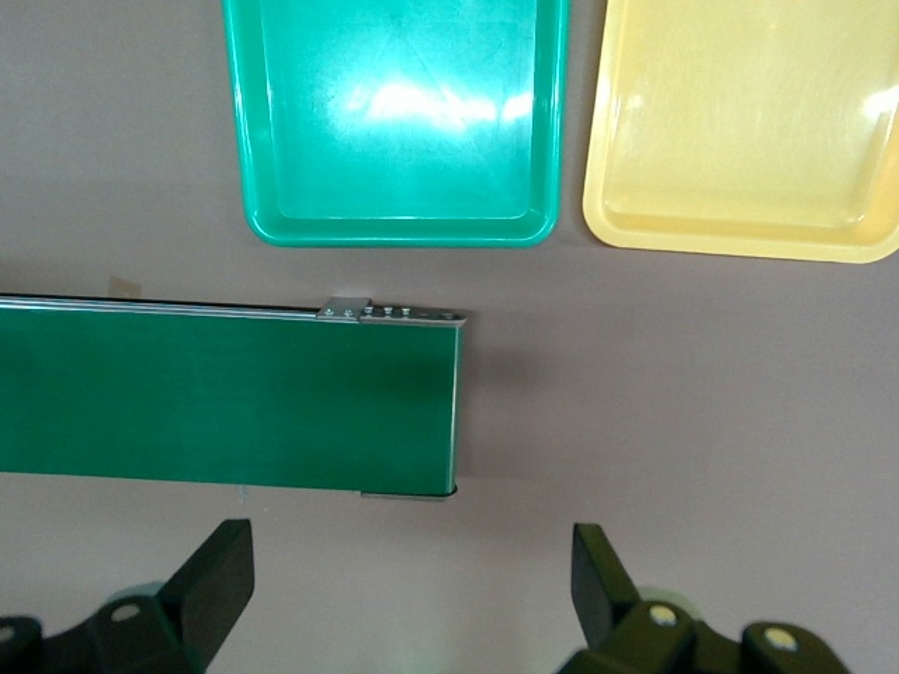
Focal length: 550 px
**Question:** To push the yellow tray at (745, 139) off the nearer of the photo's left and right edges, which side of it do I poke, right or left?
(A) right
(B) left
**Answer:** B

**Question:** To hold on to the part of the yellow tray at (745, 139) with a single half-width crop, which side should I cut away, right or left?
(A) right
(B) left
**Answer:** B

